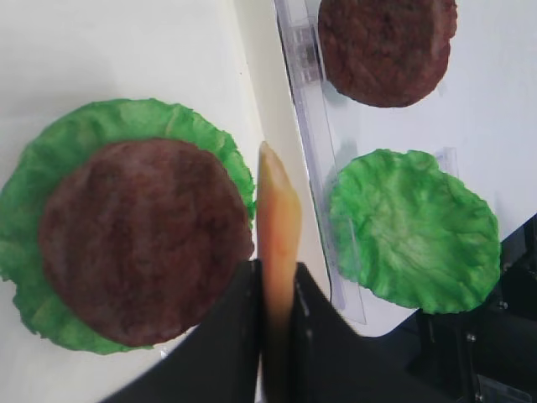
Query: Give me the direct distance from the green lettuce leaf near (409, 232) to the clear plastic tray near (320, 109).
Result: I get 4.0 in.
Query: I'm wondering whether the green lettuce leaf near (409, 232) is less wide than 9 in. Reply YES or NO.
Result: YES
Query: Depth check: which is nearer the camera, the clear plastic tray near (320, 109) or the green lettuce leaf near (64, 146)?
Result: The green lettuce leaf is in front.
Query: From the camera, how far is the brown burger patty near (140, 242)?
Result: Its depth is about 6.3 in.
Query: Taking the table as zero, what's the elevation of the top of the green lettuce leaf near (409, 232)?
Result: It reaches 3.8 in.
